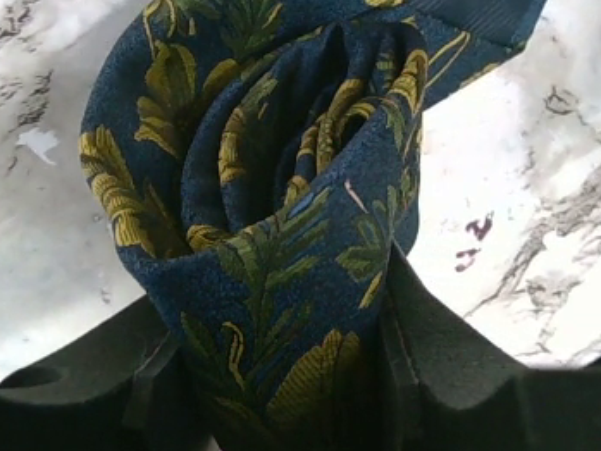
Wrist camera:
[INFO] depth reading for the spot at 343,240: 9.2 centimeters.
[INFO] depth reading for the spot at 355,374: 9.9 centimeters.
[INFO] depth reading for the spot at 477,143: 19.7 centimeters.
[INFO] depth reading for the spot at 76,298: 16.9 centimeters.
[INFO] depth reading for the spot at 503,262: 22.5 centimeters.
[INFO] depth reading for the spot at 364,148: 9.5 centimeters.
